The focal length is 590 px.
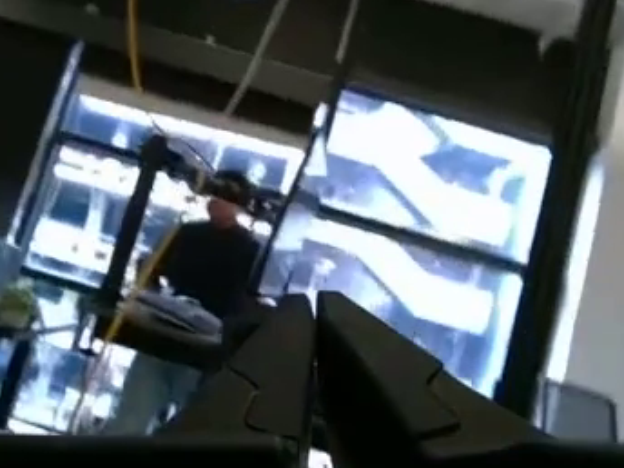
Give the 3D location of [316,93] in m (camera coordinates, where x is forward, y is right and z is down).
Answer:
(3.181, 0.015, -0.763)

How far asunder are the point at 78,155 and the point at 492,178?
7.473ft

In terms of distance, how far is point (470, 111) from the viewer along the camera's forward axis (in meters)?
3.280

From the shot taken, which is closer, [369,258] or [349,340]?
[349,340]

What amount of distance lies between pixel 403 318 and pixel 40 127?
223.5 cm

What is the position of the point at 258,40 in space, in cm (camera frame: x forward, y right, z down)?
(314.4, -29.7, -105.1)

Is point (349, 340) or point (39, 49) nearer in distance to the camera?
point (349, 340)

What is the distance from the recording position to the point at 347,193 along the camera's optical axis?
3.287 metres

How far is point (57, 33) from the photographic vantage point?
3022 mm

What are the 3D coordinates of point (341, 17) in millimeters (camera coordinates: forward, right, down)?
(3212, 155, -1189)

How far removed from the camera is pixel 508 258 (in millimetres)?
3391

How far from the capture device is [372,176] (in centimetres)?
330.5

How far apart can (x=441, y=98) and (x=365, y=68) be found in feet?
1.465

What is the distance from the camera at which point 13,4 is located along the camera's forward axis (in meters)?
2.950

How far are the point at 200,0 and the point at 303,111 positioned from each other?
0.826m

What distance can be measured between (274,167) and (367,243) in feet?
2.180

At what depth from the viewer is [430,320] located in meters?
3.346

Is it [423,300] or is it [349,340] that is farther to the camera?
[423,300]

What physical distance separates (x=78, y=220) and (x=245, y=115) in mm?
1064

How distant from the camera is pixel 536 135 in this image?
3.321 meters

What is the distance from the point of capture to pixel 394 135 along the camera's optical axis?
3320 millimetres
